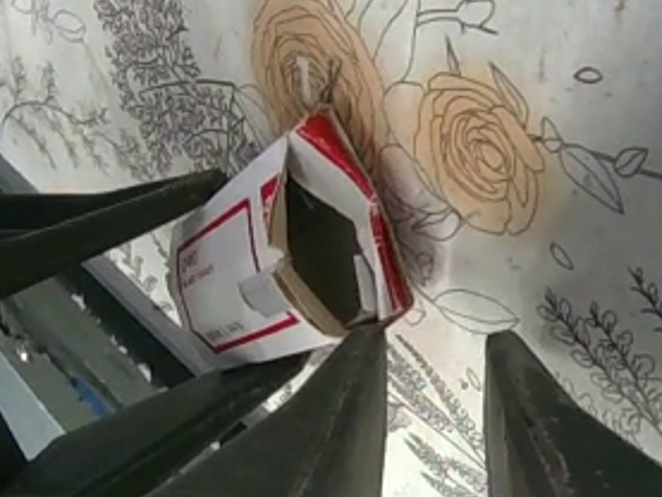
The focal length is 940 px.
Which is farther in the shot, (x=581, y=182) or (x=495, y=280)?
(x=495, y=280)

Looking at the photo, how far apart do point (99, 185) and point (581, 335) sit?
0.187 m

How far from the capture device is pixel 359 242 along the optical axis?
166 mm

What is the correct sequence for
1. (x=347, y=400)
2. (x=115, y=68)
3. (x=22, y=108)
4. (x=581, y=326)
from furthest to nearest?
(x=22, y=108) → (x=115, y=68) → (x=581, y=326) → (x=347, y=400)

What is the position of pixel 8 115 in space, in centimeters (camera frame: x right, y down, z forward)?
(-11.0, -4.6, 33.6)

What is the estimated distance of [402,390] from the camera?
7.53 inches

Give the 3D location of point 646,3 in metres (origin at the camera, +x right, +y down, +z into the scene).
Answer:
(0.037, -0.029, 0.105)

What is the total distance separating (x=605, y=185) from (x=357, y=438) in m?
0.051

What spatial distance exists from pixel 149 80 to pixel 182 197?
0.140 feet

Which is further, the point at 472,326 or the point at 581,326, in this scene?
the point at 472,326

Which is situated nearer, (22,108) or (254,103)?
(254,103)

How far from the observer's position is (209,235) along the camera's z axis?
0.191m

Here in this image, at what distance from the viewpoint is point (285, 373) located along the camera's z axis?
20.5 cm

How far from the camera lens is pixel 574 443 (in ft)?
0.300

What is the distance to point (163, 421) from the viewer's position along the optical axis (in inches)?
8.20

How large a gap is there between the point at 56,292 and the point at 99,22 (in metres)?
0.170

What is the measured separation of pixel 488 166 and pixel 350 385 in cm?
4.5

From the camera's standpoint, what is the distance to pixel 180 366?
1.060 feet

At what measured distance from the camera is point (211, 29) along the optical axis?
194mm

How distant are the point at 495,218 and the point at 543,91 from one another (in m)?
0.026

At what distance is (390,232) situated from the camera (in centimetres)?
16.6

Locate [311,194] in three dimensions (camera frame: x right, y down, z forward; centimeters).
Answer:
(-0.3, -1.0, 16.8)

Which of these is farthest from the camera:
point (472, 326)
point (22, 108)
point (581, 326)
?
point (22, 108)
